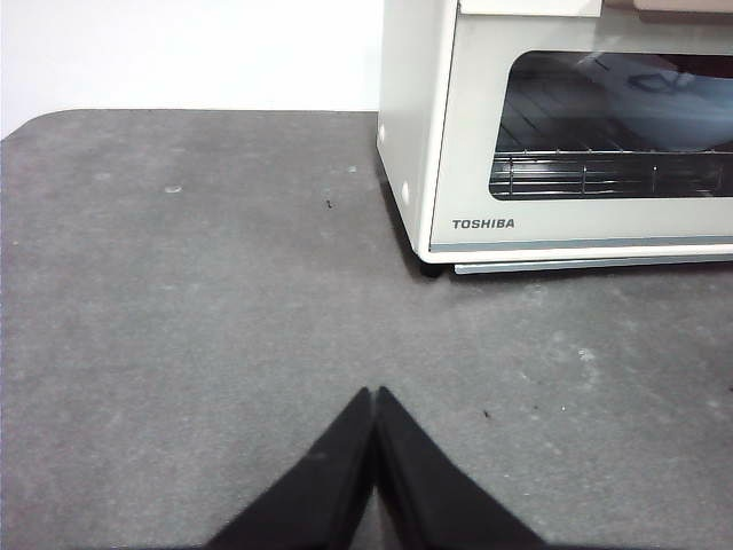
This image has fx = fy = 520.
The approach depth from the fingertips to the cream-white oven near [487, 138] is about 21 cm.
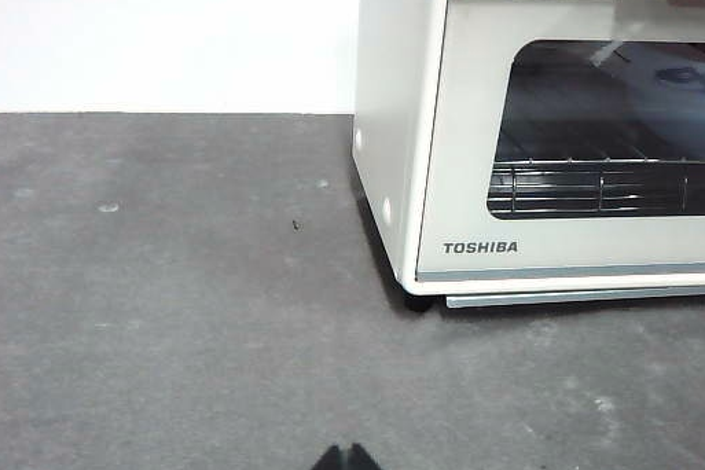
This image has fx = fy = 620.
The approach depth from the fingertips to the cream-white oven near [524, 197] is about 22 cm.
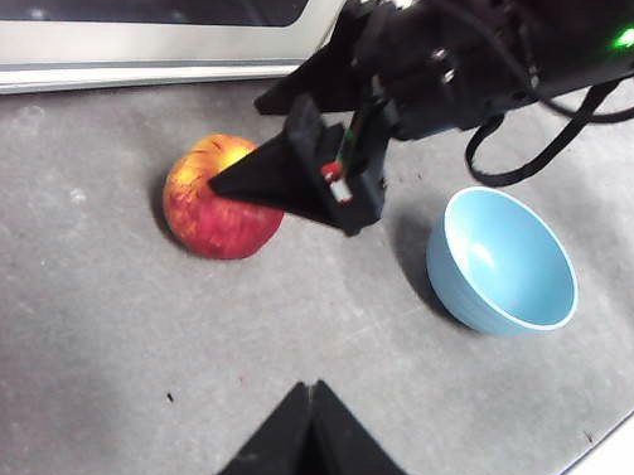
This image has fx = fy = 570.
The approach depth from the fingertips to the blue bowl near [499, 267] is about 35 cm.
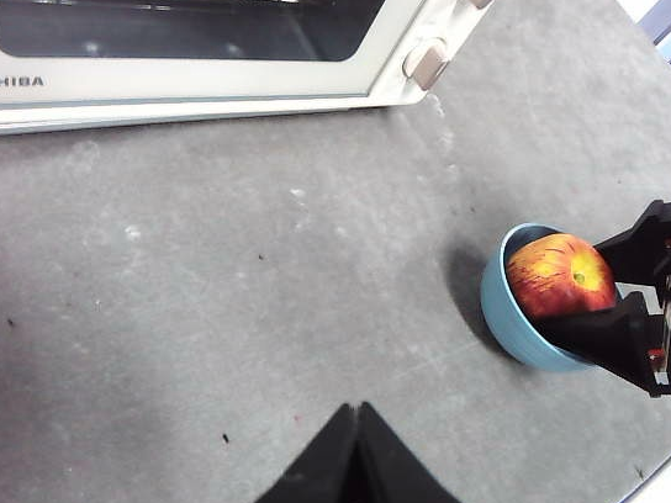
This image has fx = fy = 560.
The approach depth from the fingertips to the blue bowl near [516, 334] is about 25 cm.
